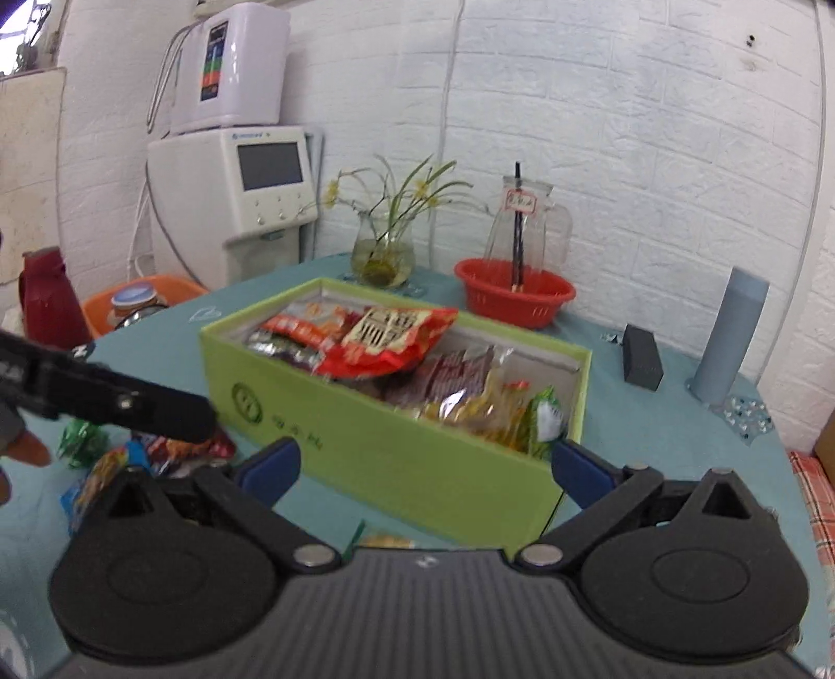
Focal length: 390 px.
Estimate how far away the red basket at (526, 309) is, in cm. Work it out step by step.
Actual size ≈ 14.3 cm
Edges: (462, 280), (561, 306)
Size in the image = √((561 - 462)² + (306 - 280)²) = 102 px
Distance = focal length · actual size / size in the image = 390 · 14.3 / 102 = 54.7 cm
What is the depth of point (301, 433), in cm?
25.6
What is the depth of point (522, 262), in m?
0.583
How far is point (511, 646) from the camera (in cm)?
3.7
